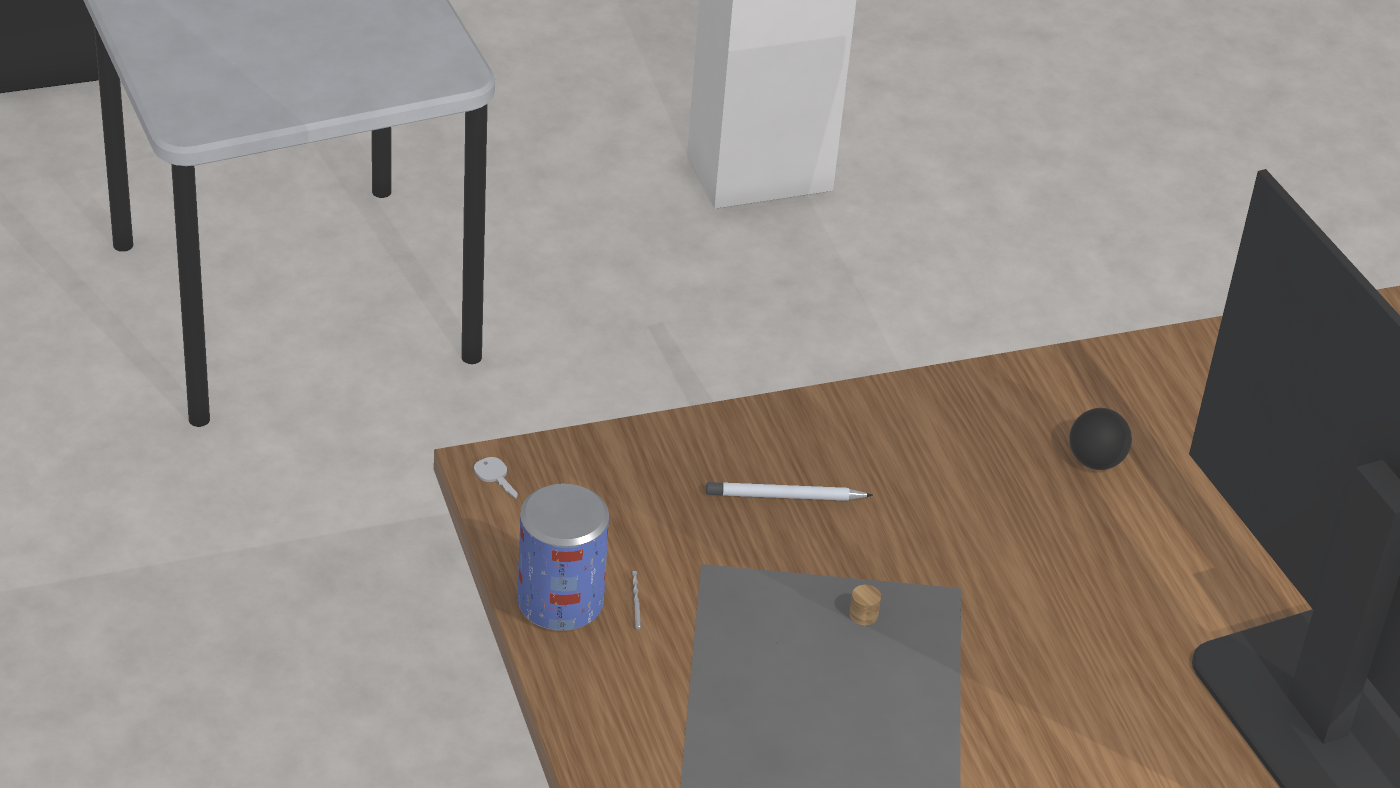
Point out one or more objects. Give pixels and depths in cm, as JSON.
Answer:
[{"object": "marker", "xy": [783, 491], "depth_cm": 265.3}, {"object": "key", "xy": [494, 473], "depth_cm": 265.5}]

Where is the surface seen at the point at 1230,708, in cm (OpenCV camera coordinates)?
(44.6, 26.5, 249.4)

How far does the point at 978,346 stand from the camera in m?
4.11

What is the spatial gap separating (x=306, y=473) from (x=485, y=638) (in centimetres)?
37.0

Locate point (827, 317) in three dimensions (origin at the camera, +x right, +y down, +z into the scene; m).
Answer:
(0.178, -0.107, 4.138)

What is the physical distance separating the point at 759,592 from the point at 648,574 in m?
0.10

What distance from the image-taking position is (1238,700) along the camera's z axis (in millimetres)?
2501

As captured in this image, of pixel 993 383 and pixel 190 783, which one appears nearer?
pixel 993 383

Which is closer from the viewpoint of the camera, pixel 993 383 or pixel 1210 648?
pixel 1210 648

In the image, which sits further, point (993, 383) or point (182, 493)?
point (182, 493)

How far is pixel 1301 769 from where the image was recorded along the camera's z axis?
244.8 cm

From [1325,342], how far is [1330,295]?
4.3 cm

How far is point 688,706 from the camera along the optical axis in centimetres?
246.8

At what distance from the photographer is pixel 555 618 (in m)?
2.51

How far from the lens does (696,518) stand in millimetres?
2634

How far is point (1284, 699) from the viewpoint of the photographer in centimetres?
250.5

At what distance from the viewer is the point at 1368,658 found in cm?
241.2
